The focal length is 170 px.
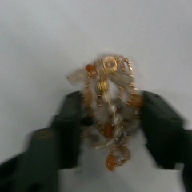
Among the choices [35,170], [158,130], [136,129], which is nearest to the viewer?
[35,170]

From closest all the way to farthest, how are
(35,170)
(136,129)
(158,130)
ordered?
(35,170), (158,130), (136,129)

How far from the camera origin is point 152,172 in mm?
114

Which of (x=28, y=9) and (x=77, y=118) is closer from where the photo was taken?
(x=77, y=118)

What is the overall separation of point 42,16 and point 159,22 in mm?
73

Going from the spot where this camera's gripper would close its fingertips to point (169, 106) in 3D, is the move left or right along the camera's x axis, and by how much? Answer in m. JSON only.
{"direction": "right", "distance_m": 0.024}

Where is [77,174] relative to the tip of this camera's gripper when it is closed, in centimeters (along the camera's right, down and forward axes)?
(-2.2, 4.6, 0.2)

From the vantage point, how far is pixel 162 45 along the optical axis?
0.357 feet

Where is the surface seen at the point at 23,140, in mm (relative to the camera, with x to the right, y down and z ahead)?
(-47, 29, 113)

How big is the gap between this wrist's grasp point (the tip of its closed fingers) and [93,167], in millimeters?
42

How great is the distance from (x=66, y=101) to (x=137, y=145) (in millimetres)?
58

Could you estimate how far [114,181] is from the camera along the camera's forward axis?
11.5 cm

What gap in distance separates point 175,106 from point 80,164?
0.236ft

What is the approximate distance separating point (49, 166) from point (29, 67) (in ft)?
0.246

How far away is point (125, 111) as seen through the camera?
0.090 m

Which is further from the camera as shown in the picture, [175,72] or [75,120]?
[175,72]

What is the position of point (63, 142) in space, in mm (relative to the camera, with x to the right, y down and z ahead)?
(-13, 19, 71)

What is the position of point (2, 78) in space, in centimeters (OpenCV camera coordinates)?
(-5.9, -1.1, 11.0)

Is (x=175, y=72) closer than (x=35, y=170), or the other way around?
(x=35, y=170)

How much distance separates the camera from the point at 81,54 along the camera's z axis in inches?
4.31

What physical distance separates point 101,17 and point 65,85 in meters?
0.048

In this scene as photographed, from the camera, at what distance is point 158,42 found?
0.357 ft

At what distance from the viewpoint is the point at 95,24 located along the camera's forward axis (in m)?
0.108

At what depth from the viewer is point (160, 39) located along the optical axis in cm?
10.9

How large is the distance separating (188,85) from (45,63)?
3.62 inches

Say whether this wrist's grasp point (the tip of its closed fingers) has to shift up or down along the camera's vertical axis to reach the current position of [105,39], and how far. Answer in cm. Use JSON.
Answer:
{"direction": "up", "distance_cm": 4.2}

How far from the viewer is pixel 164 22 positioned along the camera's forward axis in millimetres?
108
